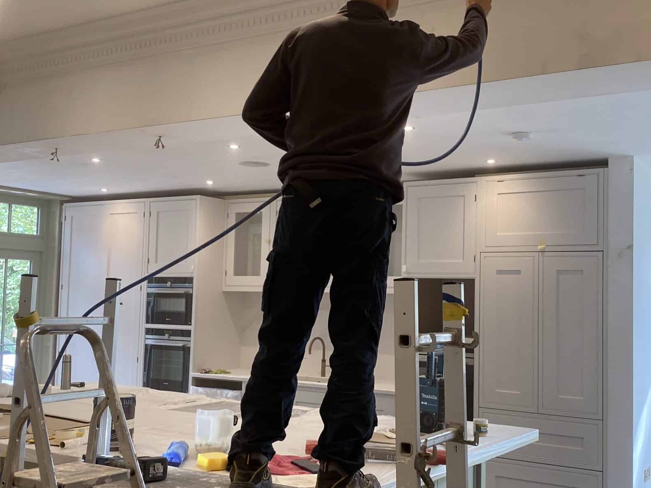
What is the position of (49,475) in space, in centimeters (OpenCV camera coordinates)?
(-57, 48, 155)

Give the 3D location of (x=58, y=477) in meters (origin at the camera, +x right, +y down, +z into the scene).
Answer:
(-0.60, 0.52, 1.66)

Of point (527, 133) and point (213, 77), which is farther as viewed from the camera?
point (527, 133)

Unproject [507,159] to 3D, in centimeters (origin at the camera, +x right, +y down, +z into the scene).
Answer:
(125, -58, 498)

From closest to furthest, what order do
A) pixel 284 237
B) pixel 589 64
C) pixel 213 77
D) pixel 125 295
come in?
pixel 284 237, pixel 589 64, pixel 213 77, pixel 125 295

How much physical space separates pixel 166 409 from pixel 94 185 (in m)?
3.73

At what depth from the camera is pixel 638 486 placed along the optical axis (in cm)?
451

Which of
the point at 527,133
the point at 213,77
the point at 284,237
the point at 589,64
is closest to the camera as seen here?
the point at 284,237

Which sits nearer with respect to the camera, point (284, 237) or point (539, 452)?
point (284, 237)

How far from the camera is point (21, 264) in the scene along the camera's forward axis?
766 centimetres

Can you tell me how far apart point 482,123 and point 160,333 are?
403 cm

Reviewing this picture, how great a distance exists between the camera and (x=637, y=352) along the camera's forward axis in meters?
4.53

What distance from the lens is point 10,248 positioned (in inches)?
296

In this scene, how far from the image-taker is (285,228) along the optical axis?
1.69m

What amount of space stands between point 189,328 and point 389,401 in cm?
212

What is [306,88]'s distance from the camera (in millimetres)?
1686

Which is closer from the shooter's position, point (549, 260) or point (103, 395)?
point (103, 395)

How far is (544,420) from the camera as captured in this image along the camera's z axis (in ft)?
15.8

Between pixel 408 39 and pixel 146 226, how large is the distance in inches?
228

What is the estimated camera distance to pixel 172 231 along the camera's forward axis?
6924mm

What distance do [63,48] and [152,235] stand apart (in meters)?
3.43

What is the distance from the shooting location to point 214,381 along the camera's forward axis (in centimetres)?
652

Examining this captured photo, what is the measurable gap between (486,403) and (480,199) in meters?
1.45
